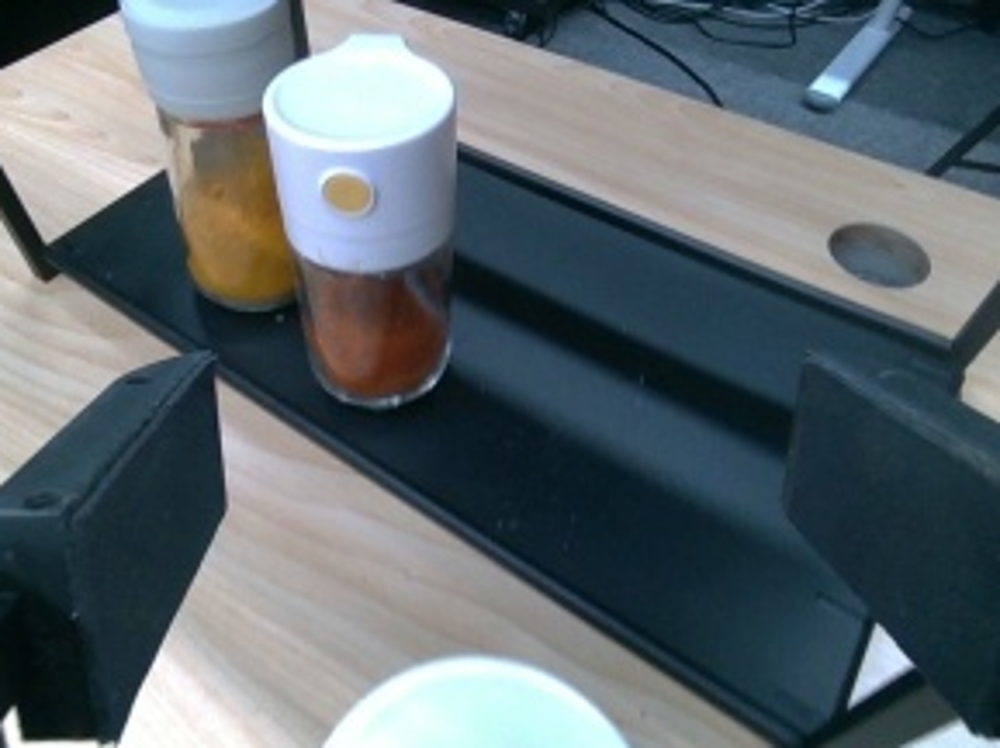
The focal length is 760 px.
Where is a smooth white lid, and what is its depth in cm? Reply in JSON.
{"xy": [205, 15], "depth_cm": 24.7}
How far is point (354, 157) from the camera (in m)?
0.215
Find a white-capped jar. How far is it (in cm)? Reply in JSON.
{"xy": [358, 105], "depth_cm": 22.7}
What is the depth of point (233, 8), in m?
0.250
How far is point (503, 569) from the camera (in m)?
0.280
